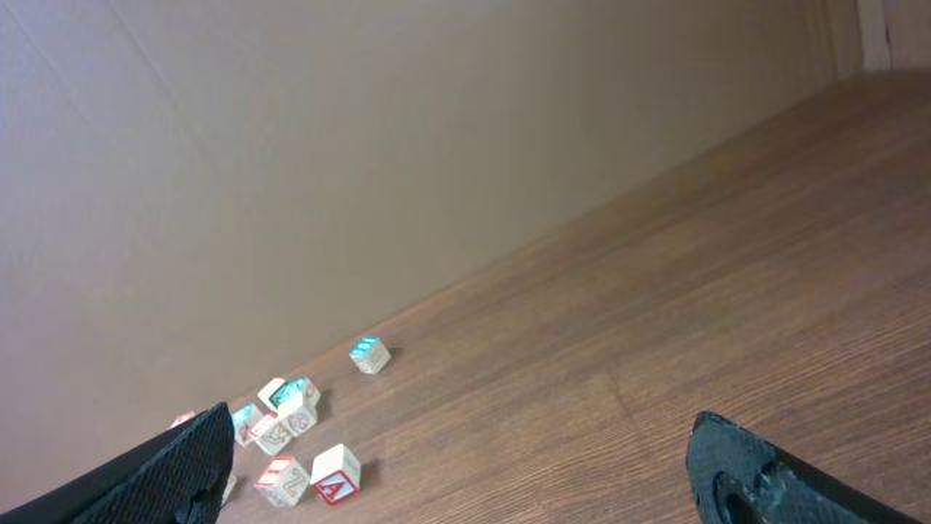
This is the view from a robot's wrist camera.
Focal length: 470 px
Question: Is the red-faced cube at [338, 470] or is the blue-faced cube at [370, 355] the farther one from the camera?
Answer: The blue-faced cube

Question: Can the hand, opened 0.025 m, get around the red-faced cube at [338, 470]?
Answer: No

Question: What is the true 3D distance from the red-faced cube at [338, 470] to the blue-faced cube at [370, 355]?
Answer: Approximately 0.174 m

